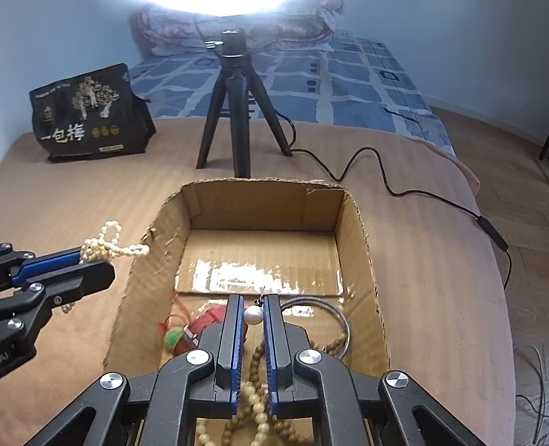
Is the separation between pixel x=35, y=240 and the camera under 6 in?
No
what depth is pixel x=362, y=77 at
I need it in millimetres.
Roughly 691 mm from the viewpoint.
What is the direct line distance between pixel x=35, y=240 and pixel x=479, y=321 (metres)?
~0.562 m
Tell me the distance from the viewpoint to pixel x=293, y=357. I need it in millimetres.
The depth is 79 mm.
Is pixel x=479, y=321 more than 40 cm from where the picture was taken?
No
